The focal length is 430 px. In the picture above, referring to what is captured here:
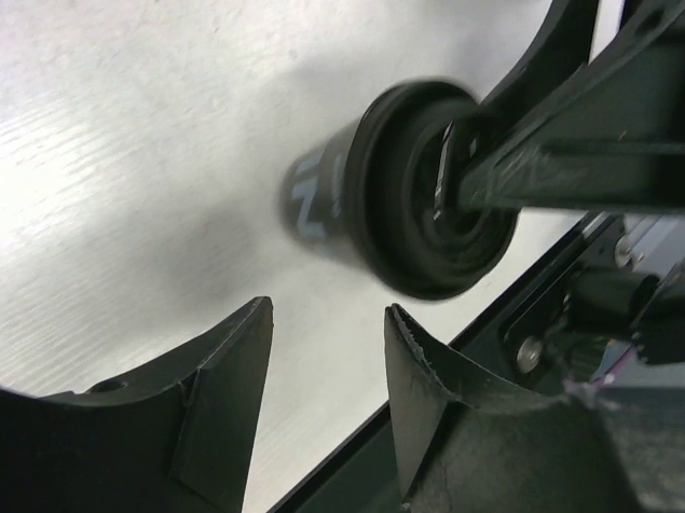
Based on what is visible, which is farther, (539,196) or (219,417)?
(539,196)

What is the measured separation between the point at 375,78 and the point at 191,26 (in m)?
0.111

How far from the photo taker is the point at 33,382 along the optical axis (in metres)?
0.186

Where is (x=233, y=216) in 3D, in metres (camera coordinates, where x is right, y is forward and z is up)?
(-0.058, 0.226, 0.022)

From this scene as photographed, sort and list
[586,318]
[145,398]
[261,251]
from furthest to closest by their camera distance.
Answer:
[586,318]
[261,251]
[145,398]

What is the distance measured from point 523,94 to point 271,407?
215 mm

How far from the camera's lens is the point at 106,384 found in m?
0.076

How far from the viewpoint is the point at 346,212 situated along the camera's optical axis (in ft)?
0.518

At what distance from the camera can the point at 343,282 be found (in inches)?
10.44

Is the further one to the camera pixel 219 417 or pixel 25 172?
pixel 25 172

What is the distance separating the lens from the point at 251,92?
8.89 inches

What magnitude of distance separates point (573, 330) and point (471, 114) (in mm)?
289

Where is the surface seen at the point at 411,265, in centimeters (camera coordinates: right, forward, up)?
(2.6, 15.9, -0.3)

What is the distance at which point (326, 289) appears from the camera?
0.850 ft

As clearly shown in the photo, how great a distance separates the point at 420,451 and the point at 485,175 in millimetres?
112

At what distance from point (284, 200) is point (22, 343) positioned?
5.53 inches

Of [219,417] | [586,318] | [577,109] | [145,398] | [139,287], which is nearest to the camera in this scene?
[145,398]

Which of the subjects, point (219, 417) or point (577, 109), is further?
point (577, 109)

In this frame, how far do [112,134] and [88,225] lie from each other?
0.044 meters

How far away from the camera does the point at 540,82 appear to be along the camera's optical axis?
0.663ft

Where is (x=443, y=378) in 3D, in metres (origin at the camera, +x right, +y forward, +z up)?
(0.019, 0.081, -0.023)

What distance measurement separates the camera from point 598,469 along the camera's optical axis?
0.103 ft

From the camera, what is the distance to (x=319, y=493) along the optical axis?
270 millimetres
